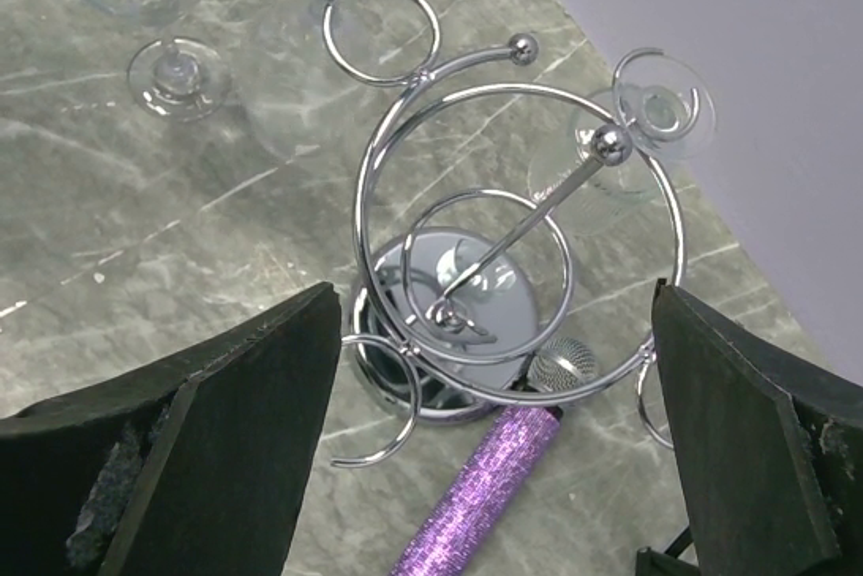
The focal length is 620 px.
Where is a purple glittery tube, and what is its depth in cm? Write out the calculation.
Location: (444, 545)
Opposite edges: (445, 494), (492, 526)
Span in the image = √((492 − 445)² + (526 − 494)²) = 57 px
True span ≈ 3.8 cm
Depth = focal length × true span / span in the image = 620 × 3.8 / 57 = 41.3 cm
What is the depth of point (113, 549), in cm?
6.8
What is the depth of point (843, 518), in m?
0.062
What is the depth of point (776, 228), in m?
0.550
